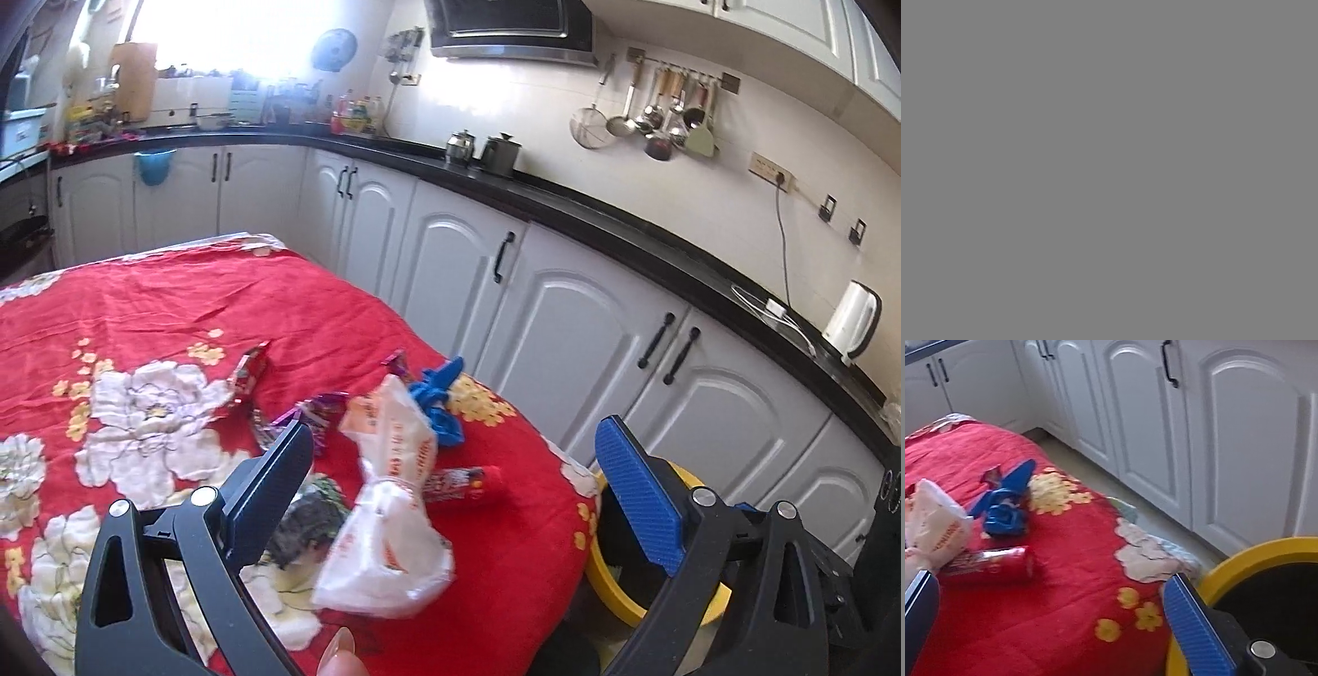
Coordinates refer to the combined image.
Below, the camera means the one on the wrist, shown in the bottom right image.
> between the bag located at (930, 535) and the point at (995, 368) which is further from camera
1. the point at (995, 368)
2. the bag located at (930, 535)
1
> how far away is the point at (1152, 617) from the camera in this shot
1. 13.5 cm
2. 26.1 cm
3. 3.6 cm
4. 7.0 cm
2
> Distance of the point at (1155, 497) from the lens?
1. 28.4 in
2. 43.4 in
2
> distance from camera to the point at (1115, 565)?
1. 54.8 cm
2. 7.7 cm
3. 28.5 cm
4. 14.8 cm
3
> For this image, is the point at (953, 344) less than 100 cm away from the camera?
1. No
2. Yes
1
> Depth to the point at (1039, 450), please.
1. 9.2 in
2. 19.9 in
2
